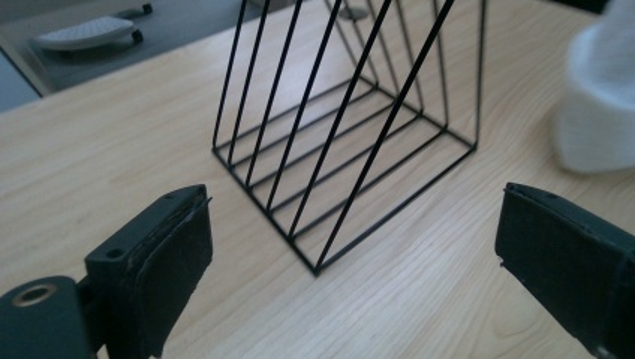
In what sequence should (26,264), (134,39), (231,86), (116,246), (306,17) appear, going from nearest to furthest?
(116,246) < (26,264) < (231,86) < (306,17) < (134,39)

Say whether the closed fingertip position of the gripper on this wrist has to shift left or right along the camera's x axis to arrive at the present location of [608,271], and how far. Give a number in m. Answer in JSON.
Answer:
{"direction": "right", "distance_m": 0.044}

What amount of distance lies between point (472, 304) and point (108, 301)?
21.8 centimetres

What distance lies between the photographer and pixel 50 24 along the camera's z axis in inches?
40.88

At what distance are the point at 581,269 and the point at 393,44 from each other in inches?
16.38

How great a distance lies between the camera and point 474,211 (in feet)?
0.850

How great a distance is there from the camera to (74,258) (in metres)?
0.240

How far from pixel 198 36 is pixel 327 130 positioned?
5.197 ft

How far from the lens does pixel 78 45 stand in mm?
1448

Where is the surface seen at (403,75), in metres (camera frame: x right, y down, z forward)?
(0.103, -0.122, 0.381)

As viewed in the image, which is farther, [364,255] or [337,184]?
[337,184]

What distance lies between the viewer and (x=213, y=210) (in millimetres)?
265

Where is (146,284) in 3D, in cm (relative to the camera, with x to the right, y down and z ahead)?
(-3.3, 2.0, 6.2)

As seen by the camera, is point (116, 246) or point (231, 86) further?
point (231, 86)

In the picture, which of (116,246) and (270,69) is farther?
(270,69)

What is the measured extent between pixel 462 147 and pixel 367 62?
0.166 metres

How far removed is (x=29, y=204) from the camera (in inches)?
10.74

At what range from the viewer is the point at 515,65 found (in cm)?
39.1

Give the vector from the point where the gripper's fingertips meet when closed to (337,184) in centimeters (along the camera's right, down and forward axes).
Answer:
(0.8, -0.2, 16.8)

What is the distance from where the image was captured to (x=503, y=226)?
8.8 cm

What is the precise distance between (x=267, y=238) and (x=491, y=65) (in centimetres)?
34.3

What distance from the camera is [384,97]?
355 millimetres

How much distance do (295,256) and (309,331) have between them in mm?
53

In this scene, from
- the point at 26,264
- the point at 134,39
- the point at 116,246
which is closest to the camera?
the point at 116,246

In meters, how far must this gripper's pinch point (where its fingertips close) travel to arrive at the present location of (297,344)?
0.132

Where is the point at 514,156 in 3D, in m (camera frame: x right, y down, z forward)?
(0.182, -0.021, 0.296)

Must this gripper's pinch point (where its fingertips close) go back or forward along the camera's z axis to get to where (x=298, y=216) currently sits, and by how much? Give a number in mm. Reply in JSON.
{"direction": "forward", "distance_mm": 120}
